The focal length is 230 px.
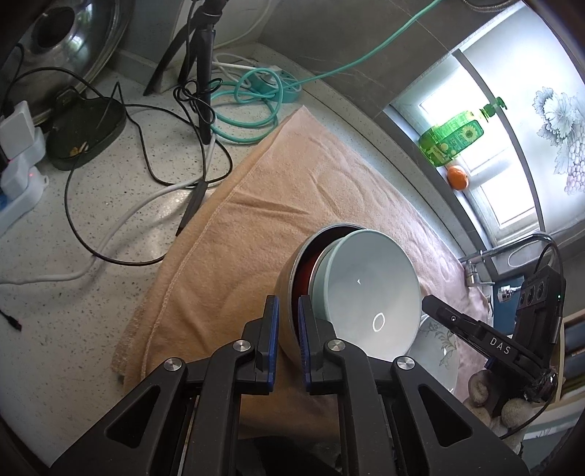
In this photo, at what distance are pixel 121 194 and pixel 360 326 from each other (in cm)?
27.8

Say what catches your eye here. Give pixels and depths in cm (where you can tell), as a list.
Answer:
- floral plate (438, 352): 27.5 cm
- speckled counter (91, 256)
- faucet (475, 270): 45.0 cm
- tripod (205, 73): 19.6 cm
- orange towel (256, 205): 23.8 cm
- teal power strip (285, 84)

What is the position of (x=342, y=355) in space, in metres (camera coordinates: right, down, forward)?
(0.019, 0.040, 0.073)

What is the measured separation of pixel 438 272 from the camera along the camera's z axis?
15.16 inches

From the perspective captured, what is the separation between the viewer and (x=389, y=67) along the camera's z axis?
0.34 metres

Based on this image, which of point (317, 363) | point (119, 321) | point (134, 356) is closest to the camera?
point (317, 363)

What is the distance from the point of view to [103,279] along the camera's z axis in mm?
166

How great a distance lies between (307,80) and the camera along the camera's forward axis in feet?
1.13

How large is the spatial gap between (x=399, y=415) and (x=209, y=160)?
301 millimetres

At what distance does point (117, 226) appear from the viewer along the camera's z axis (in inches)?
6.55

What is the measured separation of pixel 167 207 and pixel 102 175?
10.3 cm

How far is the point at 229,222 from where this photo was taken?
0.22 metres

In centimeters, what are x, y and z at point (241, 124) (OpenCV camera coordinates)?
(-7.3, -18.5, 31.0)

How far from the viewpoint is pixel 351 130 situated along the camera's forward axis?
481mm

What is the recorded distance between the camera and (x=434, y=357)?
0.27 m

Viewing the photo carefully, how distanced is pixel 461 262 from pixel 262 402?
60.8 centimetres

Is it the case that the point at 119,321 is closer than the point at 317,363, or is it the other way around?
the point at 317,363

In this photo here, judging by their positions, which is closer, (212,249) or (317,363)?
(317,363)
